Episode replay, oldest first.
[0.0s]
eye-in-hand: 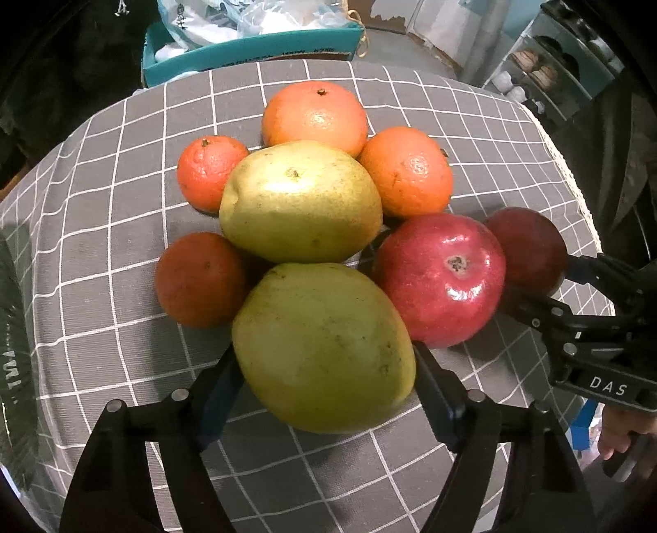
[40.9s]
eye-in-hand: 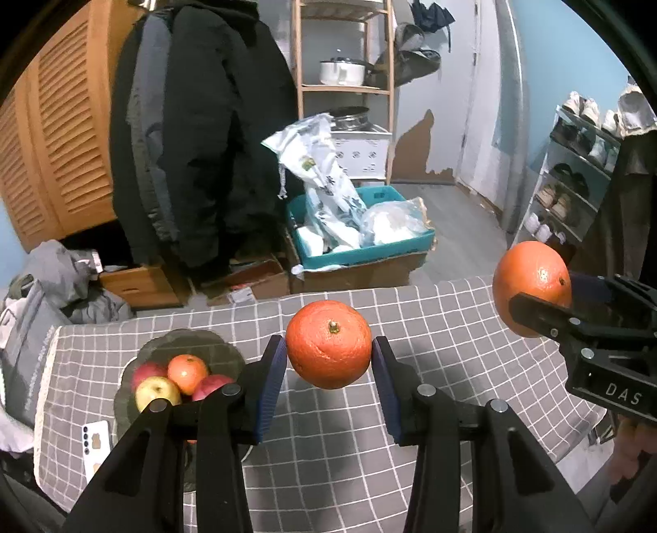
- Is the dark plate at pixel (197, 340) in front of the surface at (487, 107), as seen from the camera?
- yes
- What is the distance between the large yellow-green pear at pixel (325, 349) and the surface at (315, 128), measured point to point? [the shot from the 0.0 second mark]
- approx. 106 mm
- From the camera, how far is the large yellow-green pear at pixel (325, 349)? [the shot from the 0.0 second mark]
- approx. 72 mm
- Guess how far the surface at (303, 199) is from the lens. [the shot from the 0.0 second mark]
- approx. 87 mm
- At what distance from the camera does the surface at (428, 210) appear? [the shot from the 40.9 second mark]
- approx. 1435 mm
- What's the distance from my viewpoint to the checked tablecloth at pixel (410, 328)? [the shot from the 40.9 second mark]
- approx. 399 mm
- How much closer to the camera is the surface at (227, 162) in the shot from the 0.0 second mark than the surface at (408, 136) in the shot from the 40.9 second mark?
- 1349 mm
